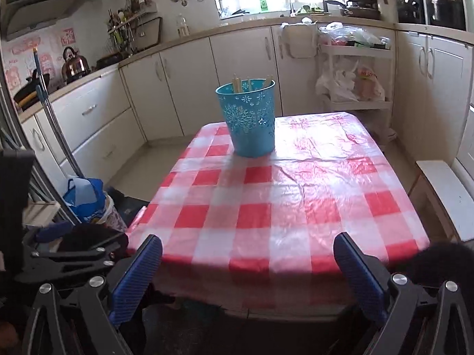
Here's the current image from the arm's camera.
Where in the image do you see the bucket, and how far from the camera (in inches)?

250,119, 17 inches

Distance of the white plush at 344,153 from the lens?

Not in view

